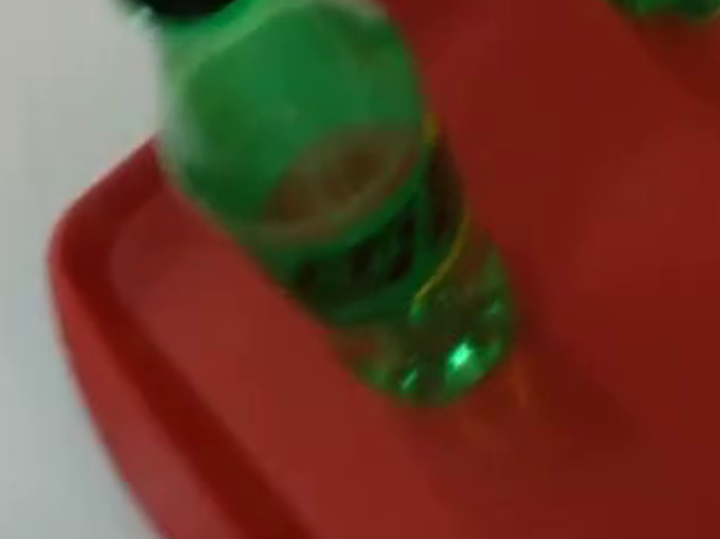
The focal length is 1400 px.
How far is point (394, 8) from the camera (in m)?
0.503
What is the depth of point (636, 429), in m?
0.451
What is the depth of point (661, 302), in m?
0.460
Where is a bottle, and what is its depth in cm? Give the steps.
Pixel: (302, 139)
Endpoints: (203, 211), (394, 27)
Size in pixels = sqrt((394 - 203)**2 + (211 - 27)**2) = 265 px
True size ~ 5.8 cm
Depth = focal length * true size / size in pixels = 1400 * 5.8 / 265 = 30.6 cm
